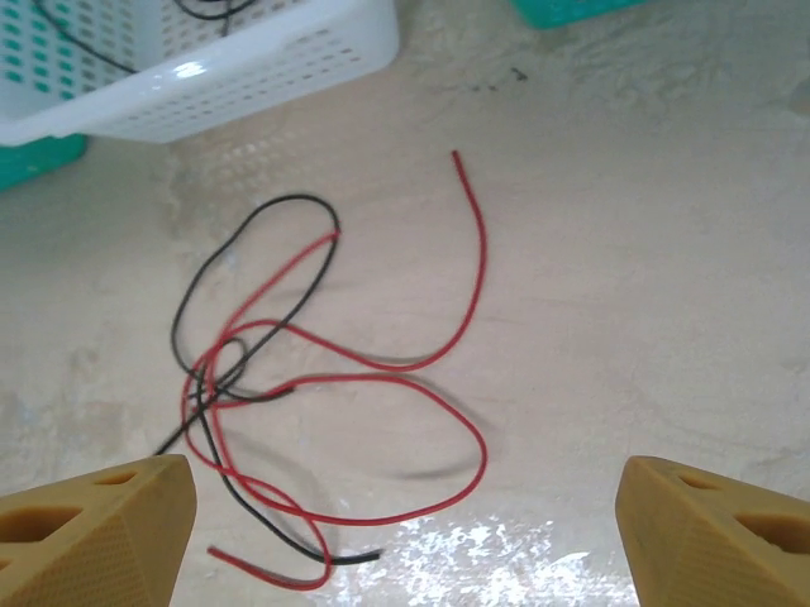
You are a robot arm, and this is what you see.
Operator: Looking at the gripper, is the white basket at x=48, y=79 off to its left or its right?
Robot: Should be left.
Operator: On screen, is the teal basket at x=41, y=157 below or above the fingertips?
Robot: The teal basket at x=41, y=157 appears above the fingertips in the camera image.
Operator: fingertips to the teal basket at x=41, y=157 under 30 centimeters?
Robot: No.
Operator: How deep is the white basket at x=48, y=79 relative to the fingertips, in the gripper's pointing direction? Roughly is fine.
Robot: Estimated 27 centimeters.
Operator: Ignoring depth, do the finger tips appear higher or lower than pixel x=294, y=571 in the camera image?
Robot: In the camera image, the finger tips appear higher than pixel x=294, y=571.
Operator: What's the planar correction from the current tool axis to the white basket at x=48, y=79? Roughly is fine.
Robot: Move the gripper 22 centimeters left and 6 centimeters up.
